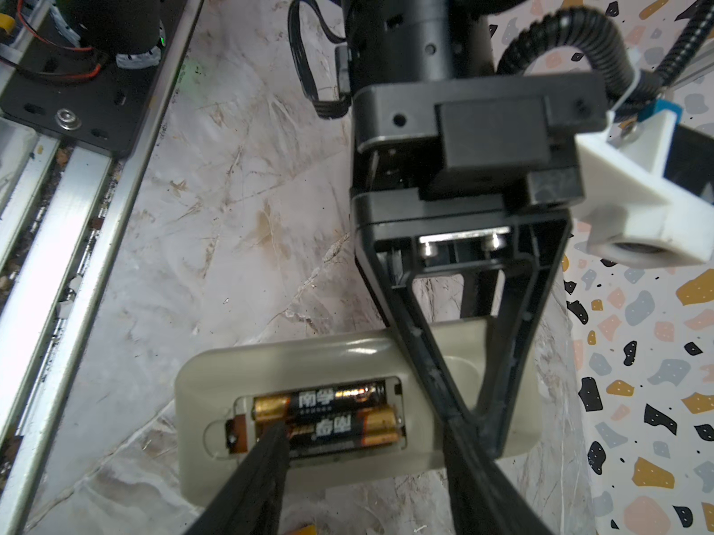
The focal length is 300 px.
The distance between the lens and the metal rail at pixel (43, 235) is 0.209 m.
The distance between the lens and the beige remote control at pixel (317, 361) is 0.106 m.
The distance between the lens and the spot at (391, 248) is 0.091 m.
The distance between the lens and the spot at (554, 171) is 0.083 m.
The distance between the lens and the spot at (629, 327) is 0.537 m.
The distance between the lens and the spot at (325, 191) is 0.338 m.
